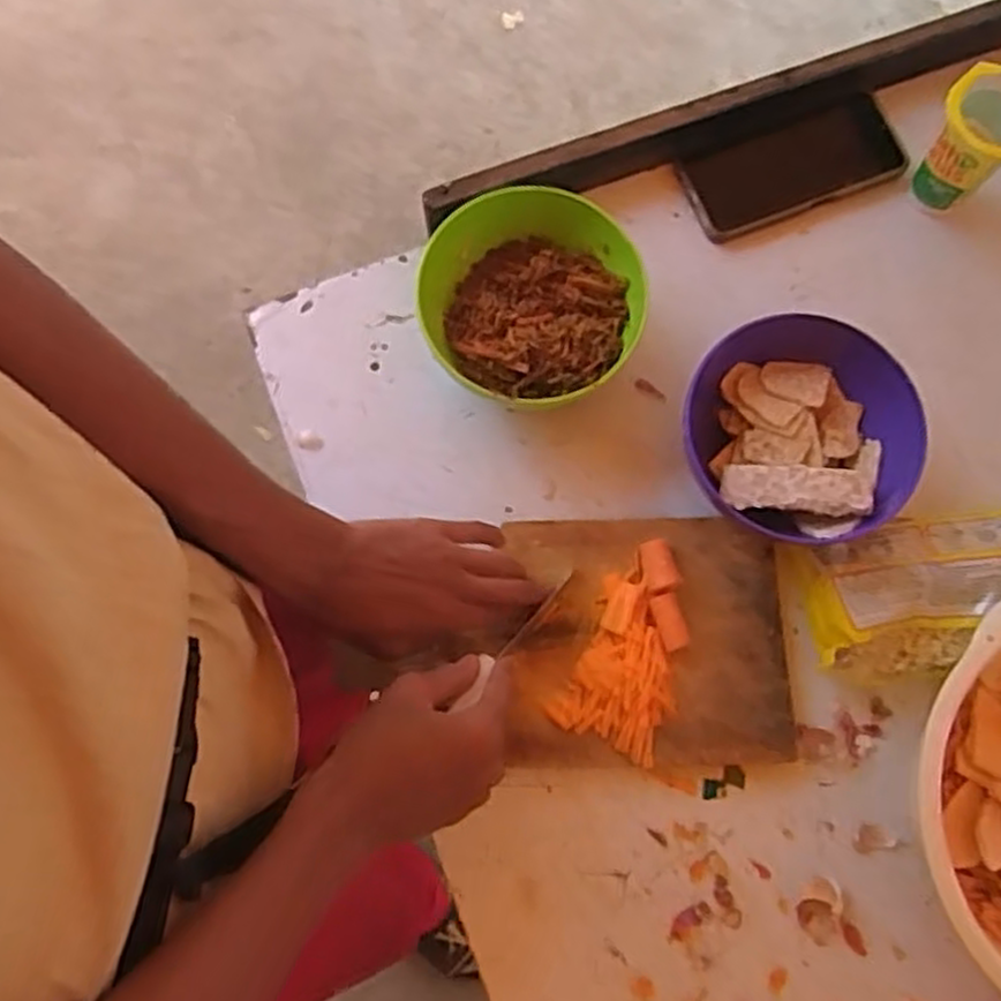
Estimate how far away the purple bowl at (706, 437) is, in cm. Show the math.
Edge pixels: (683, 428), (926, 428)
True size across the view ≈ 16.4 cm
Size in the image = 926 - 683 = 243 px
Focal length ≈ 870 px
Distance from the camera = focal length × true size / size in the image = 870 × 16.4 / 243 = 58.7 cm
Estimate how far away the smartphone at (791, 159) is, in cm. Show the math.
Edge pixels: (691, 205), (892, 130)
True size across the view ≈ 16.6 cm
Size in the image = √((892 - 691)² + (205 - 130)²) = 215 px
Distance from the camera = focal length × true size / size in the image = 870 × 16.6 / 215 = 67.2 cm
